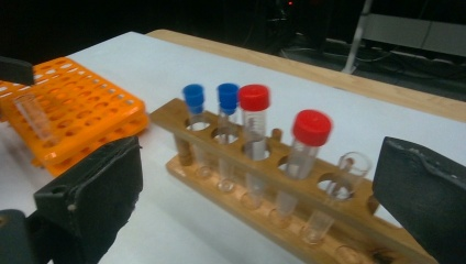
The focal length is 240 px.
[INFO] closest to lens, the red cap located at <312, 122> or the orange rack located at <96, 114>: The red cap
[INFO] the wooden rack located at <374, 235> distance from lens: 14 centimeters
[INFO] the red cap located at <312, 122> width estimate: 2 centimeters
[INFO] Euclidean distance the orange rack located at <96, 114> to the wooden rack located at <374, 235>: 30 centimeters
